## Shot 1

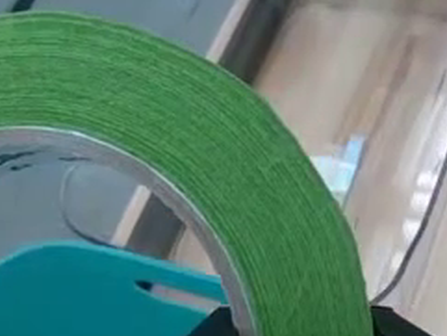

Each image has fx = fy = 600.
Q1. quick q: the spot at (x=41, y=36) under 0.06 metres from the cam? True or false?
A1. false

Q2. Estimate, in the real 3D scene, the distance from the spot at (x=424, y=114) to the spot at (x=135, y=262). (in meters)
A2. 0.214 metres

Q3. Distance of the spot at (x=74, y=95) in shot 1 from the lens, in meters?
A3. 0.104 metres

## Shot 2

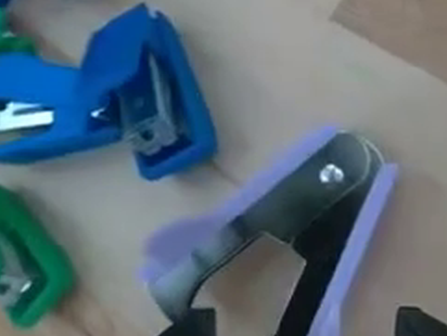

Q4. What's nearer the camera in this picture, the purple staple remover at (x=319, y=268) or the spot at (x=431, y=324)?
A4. the spot at (x=431, y=324)

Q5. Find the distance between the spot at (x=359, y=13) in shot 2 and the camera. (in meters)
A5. 0.140 metres

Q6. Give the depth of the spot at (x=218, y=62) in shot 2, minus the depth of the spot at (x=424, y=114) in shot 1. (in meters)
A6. -0.218 metres

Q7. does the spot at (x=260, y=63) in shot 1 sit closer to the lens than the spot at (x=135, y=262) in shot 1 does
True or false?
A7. false

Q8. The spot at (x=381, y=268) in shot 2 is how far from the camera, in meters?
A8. 0.129 metres

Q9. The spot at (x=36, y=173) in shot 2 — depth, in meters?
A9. 0.168 metres

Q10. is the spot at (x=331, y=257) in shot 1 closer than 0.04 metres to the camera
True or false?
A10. false

